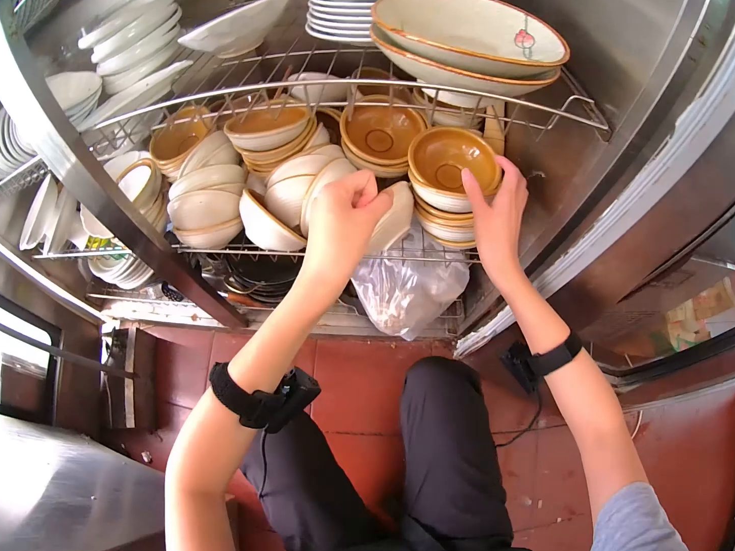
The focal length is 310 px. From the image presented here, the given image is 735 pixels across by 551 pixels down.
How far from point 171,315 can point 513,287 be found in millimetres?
860

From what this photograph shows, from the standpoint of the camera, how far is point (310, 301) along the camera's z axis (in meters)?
0.225

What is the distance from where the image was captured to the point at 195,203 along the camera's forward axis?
1.271 ft

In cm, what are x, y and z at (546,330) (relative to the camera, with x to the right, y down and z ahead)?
(18.9, 5.7, 28.6)

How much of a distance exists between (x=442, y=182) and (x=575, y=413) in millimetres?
348

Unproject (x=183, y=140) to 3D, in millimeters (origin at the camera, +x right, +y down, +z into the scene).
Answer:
(-342, -253, 466)

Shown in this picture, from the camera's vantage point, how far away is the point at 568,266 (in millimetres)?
273

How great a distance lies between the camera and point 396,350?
785 mm

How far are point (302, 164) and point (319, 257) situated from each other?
0.738 feet

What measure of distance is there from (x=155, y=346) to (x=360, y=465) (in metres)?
0.697

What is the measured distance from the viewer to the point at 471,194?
321 millimetres

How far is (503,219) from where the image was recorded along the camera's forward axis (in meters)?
0.304

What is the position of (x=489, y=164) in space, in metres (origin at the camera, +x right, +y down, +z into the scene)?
(0.169, -0.156, 0.394)

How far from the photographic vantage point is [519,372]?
31.4cm

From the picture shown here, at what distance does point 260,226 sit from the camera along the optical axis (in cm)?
40.5

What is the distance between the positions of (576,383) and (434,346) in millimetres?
523

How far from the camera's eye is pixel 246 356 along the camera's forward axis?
220 millimetres

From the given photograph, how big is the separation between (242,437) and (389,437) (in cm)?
57.2
